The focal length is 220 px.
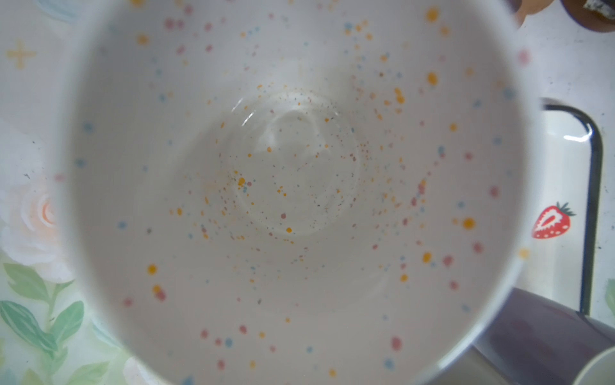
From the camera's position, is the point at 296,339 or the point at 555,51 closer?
the point at 296,339

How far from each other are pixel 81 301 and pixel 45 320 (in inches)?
1.46

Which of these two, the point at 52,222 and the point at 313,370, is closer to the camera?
the point at 313,370

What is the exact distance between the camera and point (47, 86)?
0.196m

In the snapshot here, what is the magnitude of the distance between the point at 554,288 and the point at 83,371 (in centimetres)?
48.1

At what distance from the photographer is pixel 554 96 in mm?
220

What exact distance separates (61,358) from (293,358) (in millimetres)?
291

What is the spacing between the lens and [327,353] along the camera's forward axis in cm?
6.4

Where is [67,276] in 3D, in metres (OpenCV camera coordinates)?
(-0.220, 0.080, 0.205)

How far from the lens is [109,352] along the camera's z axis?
0.210 meters

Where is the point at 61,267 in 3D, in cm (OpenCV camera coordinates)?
(-22.5, 7.3, 20.4)

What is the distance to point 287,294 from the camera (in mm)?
84

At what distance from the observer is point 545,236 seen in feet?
0.731

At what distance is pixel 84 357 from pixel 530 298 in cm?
42.0

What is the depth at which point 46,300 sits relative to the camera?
0.205 m

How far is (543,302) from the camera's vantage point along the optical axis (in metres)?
0.186
